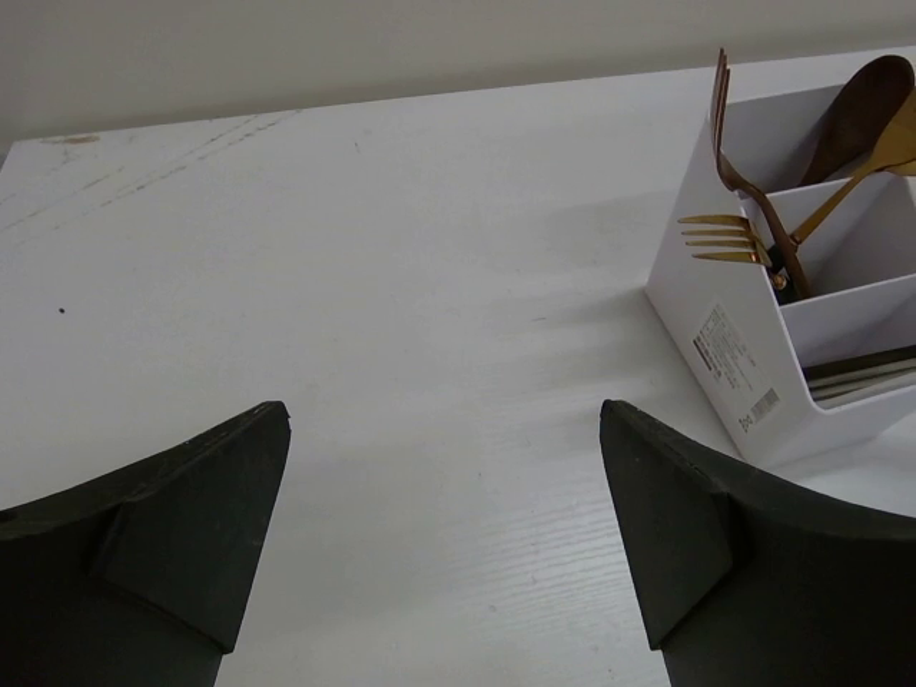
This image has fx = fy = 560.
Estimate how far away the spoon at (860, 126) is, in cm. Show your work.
Real size ~ 3.0 cm
Edges: (831, 107), (878, 139)
Apparent size = sqrt((878 - 831)**2 + (139 - 107)**2) = 57 px
Depth = focal length * real size / apparent size = 560 * 3.0 / 57 = 29.5 cm
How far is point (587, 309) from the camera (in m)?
0.374
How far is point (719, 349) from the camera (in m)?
0.311
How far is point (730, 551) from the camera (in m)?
0.076
